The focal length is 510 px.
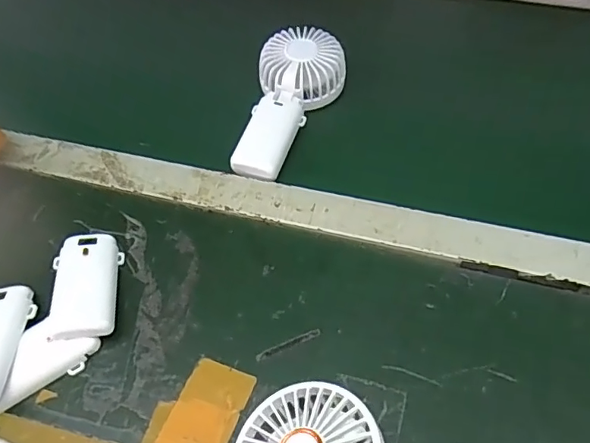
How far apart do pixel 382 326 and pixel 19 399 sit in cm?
26.1

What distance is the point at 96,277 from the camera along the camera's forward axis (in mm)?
393

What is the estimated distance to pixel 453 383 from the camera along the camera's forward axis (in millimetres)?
364

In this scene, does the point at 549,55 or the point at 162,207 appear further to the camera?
the point at 549,55

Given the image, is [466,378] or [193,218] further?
[193,218]

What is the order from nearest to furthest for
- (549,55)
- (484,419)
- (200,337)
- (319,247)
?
(484,419)
(200,337)
(319,247)
(549,55)

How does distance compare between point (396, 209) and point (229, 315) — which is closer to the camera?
point (229, 315)

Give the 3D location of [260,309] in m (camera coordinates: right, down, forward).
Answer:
(-0.027, 0.068, 0.397)

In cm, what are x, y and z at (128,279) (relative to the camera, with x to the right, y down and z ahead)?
(-13.4, 4.7, 41.3)

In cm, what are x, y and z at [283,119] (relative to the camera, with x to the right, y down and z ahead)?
(-1.1, -9.6, 48.2)

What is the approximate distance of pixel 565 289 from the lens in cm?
40.2

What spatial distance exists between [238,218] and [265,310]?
8.9 cm

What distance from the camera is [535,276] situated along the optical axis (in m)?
0.405

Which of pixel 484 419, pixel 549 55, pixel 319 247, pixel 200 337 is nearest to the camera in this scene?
pixel 484 419

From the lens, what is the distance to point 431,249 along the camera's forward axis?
42.0 centimetres

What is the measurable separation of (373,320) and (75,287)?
225 millimetres

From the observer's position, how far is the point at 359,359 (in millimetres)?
374

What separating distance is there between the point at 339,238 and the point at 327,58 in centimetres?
18.7

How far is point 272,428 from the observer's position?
0.317 m

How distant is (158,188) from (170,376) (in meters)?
0.172

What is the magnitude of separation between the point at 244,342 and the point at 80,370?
118mm

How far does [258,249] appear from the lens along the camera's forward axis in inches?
16.84

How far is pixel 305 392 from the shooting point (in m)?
0.314
